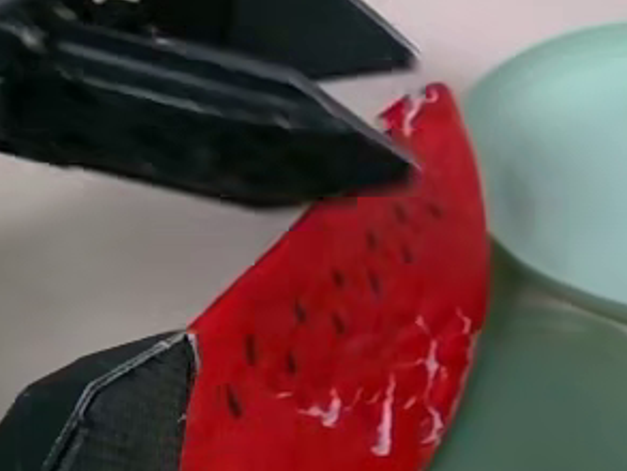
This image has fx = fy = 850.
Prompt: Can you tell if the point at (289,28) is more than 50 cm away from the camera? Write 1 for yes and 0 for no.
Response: 0

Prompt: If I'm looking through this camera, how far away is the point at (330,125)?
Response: Roughly 16.7 cm.

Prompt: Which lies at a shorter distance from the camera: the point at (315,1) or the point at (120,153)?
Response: The closer one is the point at (120,153).

